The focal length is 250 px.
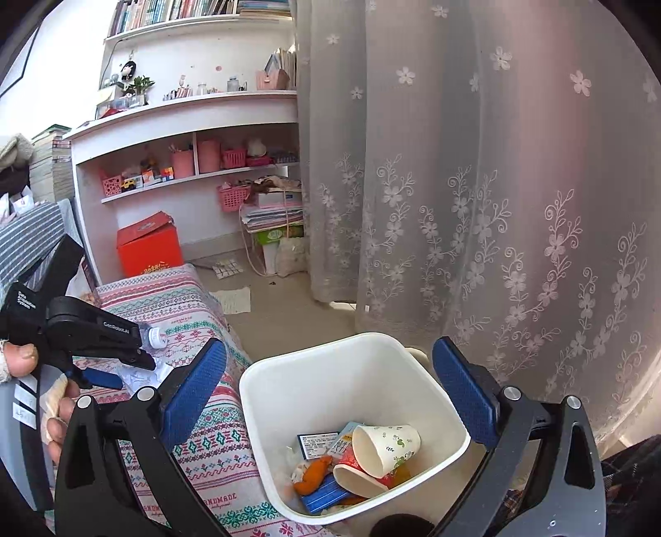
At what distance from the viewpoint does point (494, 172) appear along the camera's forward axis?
25.9 centimetres

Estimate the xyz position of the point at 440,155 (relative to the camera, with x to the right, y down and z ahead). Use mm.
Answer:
(201, -211, 403)

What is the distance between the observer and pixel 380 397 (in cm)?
38.2

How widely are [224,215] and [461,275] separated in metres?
1.193

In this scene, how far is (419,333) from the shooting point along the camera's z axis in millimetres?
573

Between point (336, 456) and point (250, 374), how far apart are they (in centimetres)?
23.5

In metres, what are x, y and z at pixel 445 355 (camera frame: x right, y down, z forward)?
(0.047, 0.035, 0.093)

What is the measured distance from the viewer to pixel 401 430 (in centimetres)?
29.3

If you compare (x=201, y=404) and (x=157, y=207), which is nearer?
(x=201, y=404)

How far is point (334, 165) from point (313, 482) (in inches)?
28.37

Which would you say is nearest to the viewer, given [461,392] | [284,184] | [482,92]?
[461,392]

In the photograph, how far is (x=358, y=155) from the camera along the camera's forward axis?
0.613 metres

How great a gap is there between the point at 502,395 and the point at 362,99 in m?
0.669

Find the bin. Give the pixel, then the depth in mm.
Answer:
(413,363), 304 mm

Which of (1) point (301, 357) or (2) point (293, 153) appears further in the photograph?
(2) point (293, 153)

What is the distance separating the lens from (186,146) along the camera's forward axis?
2.940 feet

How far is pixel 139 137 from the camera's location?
57.5 cm

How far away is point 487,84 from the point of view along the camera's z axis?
221 millimetres
